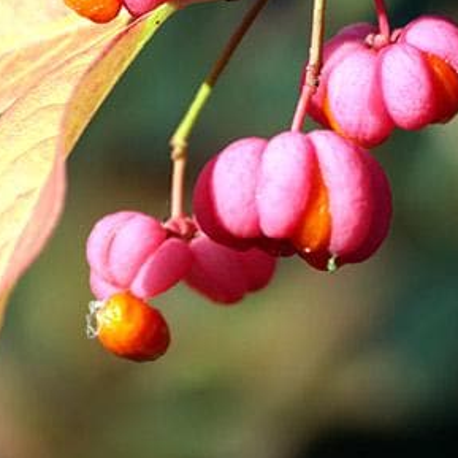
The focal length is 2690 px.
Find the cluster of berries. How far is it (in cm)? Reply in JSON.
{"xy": [154, 271], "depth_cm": 18.8}
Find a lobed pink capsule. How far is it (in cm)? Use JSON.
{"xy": [295, 197], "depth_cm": 17.5}
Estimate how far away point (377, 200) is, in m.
0.176
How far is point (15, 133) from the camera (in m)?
0.174
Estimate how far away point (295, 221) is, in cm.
17.6
